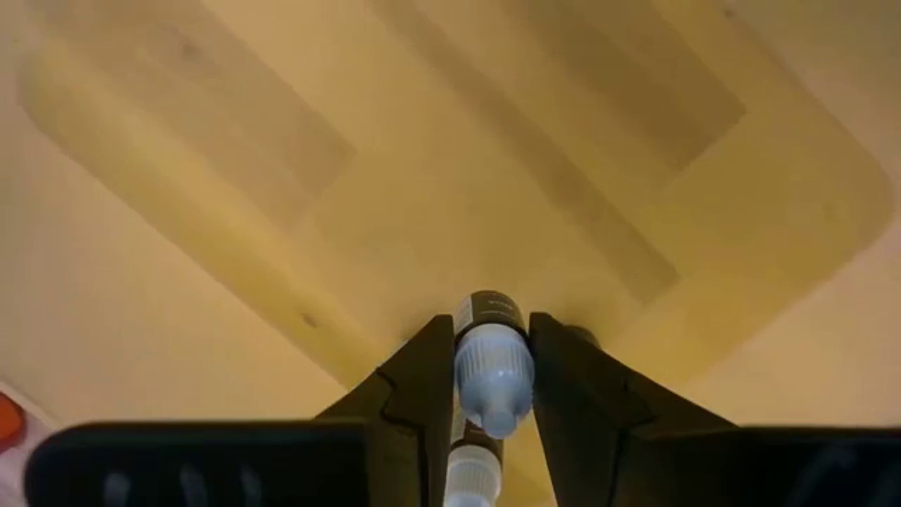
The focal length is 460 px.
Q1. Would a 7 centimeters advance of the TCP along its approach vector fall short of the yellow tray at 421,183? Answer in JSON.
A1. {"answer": false}

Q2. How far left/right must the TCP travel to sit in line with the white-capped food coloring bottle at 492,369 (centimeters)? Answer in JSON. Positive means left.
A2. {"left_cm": 0.3}

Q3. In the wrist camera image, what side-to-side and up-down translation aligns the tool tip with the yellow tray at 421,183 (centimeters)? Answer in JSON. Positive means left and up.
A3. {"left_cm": 2.0, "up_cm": 2.9}

